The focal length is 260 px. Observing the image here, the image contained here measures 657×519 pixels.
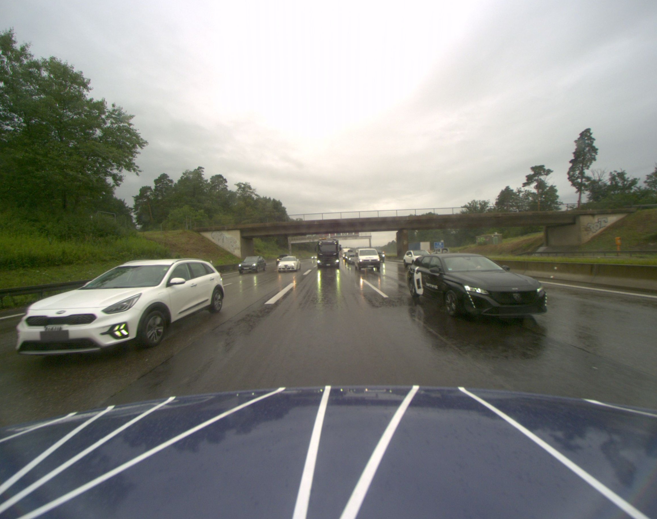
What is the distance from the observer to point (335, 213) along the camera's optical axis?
123 feet

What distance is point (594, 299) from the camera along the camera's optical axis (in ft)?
33.1

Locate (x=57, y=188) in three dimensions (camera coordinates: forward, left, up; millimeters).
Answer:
(17525, 18348, 4792)

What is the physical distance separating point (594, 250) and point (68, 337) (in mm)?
48762

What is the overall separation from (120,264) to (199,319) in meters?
15.2

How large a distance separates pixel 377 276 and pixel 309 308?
15316 millimetres

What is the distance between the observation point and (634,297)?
27.7 feet

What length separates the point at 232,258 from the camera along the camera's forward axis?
112 ft

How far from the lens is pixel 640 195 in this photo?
63670 millimetres

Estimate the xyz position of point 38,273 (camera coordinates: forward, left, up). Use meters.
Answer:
(12.16, 13.54, -0.67)

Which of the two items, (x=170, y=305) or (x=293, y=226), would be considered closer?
(x=170, y=305)

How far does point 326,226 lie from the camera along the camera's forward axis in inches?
1510

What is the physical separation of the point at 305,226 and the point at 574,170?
3195 inches

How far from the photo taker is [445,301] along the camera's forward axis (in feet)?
20.2

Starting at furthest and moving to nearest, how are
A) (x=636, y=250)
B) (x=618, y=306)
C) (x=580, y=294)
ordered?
(x=636, y=250) > (x=580, y=294) > (x=618, y=306)

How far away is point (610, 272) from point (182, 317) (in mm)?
13973

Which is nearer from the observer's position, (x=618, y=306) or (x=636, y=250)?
(x=618, y=306)

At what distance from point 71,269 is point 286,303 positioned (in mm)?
13463

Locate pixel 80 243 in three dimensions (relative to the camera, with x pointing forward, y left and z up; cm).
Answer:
(1708, 1630, 109)

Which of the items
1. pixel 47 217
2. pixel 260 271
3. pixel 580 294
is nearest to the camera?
pixel 580 294

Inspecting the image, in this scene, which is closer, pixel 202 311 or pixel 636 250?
pixel 202 311

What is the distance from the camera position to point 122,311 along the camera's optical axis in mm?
4189

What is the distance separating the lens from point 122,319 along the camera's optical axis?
4.17 meters
